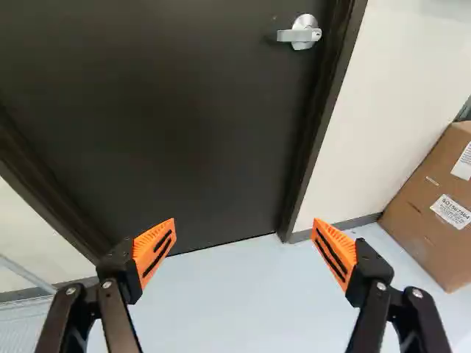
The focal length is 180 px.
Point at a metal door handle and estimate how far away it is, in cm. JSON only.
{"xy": [305, 33], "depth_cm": 43.1}
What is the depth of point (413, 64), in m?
0.576
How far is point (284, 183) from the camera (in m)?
0.855
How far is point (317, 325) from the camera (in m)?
0.733
